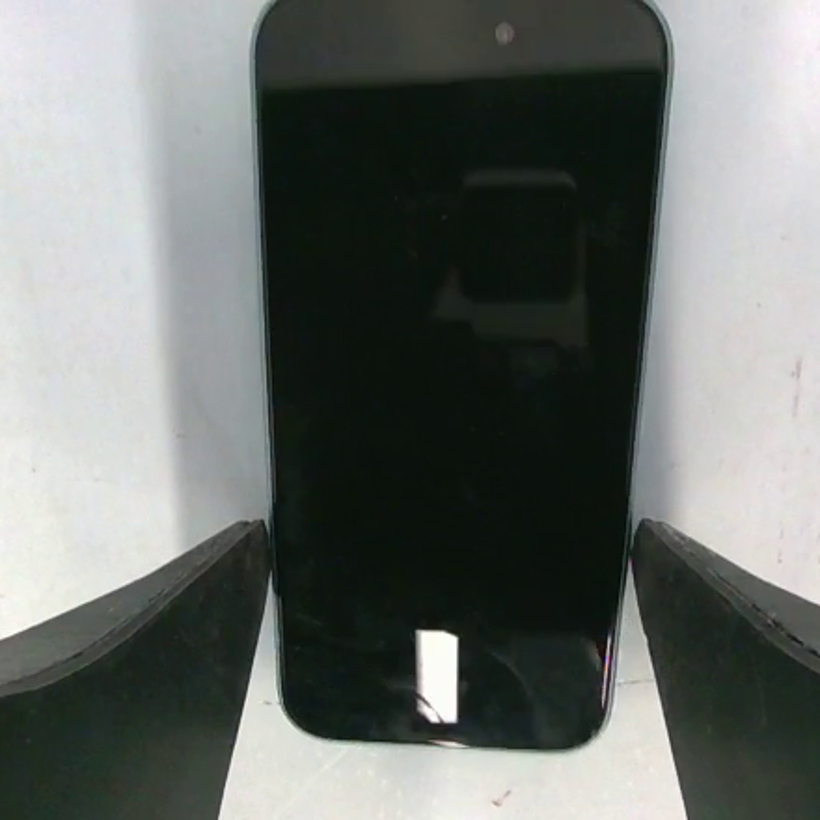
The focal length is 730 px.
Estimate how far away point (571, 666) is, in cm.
15.3
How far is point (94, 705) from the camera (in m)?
0.08
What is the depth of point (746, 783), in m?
0.09
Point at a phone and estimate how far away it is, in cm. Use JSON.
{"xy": [461, 150], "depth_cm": 12.6}
